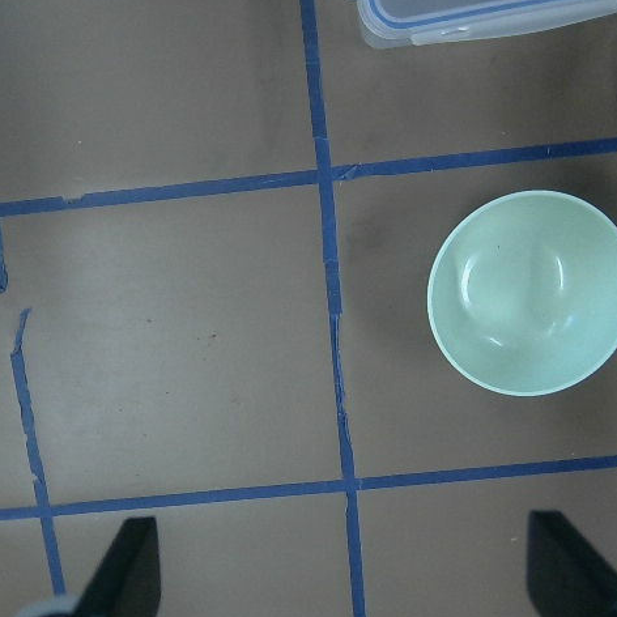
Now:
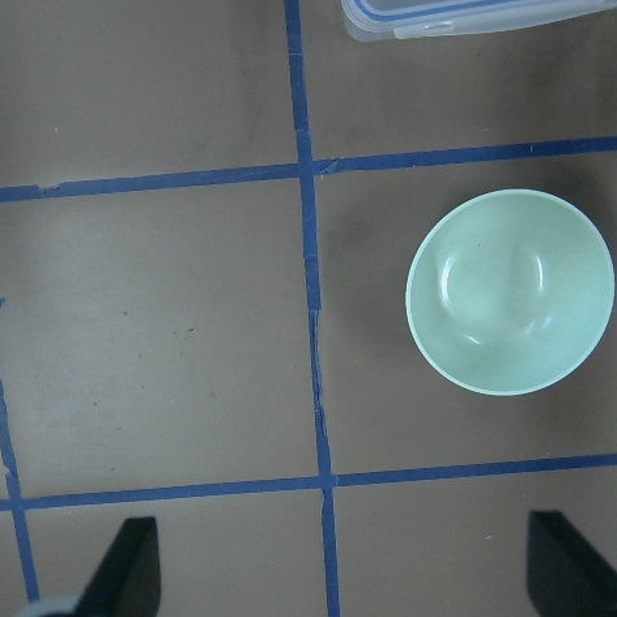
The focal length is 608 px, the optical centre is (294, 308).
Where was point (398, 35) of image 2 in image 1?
[414, 42]
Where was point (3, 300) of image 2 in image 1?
[29, 309]
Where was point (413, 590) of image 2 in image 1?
[439, 593]
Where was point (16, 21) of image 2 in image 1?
[40, 37]
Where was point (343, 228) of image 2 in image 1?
[362, 232]
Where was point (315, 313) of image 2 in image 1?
[336, 317]
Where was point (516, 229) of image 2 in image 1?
[536, 230]
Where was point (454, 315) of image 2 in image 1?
[475, 317]
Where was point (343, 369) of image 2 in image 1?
[365, 372]
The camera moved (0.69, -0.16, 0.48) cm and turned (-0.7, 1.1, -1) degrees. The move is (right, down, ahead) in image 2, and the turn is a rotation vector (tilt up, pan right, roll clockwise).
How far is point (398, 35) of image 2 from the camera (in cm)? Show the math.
In image 1: (414, 42)
Lens distortion: small
Without the rotation = (414, 42) rotated by (0.7, -1.1, 1) degrees = (407, 36)
Disparity in x = 407 - 398 = 9 px, too small to triangulate
Depth by eye: about 35.3 cm
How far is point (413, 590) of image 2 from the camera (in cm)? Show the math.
In image 1: (439, 593)
Lens distortion: small
Without the rotation = (439, 593) rotated by (0.7, -1.1, 1) degrees = (421, 585)
Disparity in x = 421 - 413 = 8 px, too small to triangulate
Depth by eye: about 49.7 cm
